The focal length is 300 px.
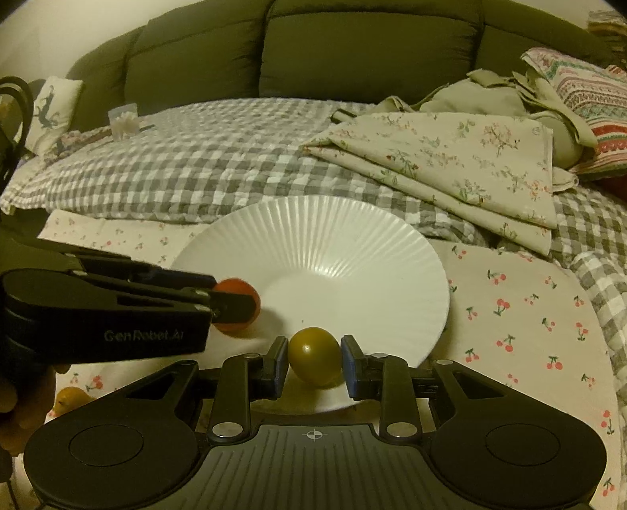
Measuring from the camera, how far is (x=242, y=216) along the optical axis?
27.4 cm

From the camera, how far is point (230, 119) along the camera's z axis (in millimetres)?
524

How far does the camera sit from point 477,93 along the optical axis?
42.1 cm

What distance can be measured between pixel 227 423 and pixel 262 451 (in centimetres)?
1.3

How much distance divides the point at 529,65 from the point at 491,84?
0.099m

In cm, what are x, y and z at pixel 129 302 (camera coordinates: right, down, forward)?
(-6.8, 1.7, 9.4)

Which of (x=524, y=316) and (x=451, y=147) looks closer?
(x=524, y=316)

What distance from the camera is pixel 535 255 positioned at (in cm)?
23.4

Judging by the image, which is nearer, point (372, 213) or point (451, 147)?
point (372, 213)

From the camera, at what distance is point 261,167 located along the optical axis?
0.332m

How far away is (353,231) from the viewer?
0.262 m

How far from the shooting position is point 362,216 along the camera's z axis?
265 millimetres

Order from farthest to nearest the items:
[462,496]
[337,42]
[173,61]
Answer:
1. [173,61]
2. [337,42]
3. [462,496]

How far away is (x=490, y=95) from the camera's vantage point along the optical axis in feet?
1.313

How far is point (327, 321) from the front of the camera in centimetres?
21.7

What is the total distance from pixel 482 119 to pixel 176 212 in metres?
0.430

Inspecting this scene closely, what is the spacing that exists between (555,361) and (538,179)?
224 millimetres

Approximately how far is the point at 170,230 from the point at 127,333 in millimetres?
275

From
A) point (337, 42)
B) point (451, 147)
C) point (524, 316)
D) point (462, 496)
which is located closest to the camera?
point (462, 496)

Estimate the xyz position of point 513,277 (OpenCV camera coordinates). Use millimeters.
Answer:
(174, 17, 216)

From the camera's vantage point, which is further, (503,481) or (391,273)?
(391,273)

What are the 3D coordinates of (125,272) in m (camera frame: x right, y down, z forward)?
(-0.114, 0.009, 0.154)

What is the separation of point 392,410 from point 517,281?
218mm
